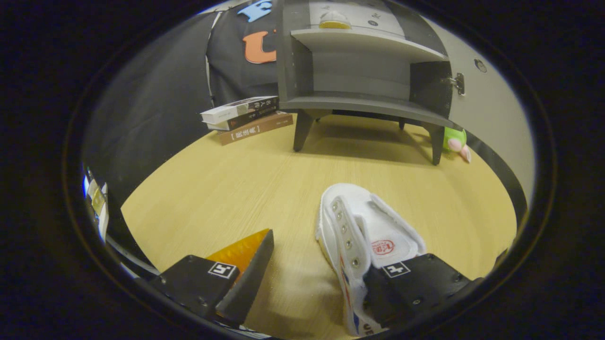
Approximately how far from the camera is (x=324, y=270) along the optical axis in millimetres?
125

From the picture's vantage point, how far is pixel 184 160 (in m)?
0.340

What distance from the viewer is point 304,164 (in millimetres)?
315

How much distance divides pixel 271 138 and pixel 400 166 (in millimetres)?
364

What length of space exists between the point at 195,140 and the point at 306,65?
73.5cm

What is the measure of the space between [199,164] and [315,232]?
1.124 feet

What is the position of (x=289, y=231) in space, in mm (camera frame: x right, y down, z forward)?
(-22, 84, 174)

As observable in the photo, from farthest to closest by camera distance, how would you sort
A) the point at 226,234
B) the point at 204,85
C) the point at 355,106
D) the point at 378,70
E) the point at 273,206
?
the point at 204,85, the point at 378,70, the point at 355,106, the point at 273,206, the point at 226,234

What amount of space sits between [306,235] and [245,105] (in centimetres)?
43.6

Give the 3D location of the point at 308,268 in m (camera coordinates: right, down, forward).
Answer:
(0.002, 0.117, 0.128)

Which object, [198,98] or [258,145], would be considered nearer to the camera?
[258,145]

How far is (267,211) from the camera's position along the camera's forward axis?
202mm

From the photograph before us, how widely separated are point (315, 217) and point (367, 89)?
0.510 meters

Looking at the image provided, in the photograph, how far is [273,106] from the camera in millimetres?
484

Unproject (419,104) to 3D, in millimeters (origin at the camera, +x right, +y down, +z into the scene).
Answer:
(356, -243, 331)

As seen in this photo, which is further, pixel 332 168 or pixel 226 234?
pixel 332 168

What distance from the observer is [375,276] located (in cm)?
6.4

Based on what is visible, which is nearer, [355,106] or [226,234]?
[226,234]

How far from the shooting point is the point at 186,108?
546mm

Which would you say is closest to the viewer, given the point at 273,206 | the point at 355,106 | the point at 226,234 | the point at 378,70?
the point at 226,234

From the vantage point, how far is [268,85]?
0.633 meters

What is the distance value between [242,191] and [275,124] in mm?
330

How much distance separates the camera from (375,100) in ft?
1.014
